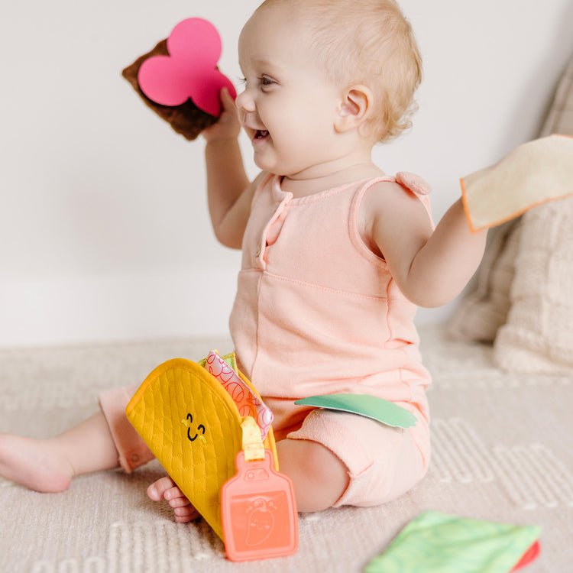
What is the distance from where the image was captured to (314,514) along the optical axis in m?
0.74

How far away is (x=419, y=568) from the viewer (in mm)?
627

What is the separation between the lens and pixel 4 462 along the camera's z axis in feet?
2.56

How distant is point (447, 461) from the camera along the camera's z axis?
2.87 ft

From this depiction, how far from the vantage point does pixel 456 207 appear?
1.98 ft

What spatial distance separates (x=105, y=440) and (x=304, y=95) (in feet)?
1.49

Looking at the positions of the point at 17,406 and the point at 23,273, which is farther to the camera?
the point at 23,273

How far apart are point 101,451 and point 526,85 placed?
3.22ft

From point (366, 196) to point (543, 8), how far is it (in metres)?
0.75

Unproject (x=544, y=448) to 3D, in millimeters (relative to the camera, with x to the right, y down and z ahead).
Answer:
(327, 205, 912)

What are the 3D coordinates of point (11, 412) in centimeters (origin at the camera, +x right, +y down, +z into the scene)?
(-39, 18, 103)

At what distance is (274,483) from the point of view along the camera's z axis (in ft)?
2.15

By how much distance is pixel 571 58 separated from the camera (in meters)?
1.29

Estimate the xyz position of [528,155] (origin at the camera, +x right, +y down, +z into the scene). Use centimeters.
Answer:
(19, -11, 58)

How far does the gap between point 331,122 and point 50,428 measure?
559 millimetres

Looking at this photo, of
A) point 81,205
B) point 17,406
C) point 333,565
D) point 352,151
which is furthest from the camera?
point 81,205

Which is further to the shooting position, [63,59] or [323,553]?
[63,59]

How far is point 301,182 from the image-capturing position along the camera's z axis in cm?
82

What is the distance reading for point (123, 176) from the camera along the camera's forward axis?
1286mm

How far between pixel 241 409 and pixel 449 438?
36 centimetres

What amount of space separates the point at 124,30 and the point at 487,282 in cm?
78

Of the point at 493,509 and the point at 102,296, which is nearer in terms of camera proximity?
the point at 493,509

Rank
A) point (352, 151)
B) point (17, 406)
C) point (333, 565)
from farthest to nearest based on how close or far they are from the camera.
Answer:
point (17, 406), point (352, 151), point (333, 565)
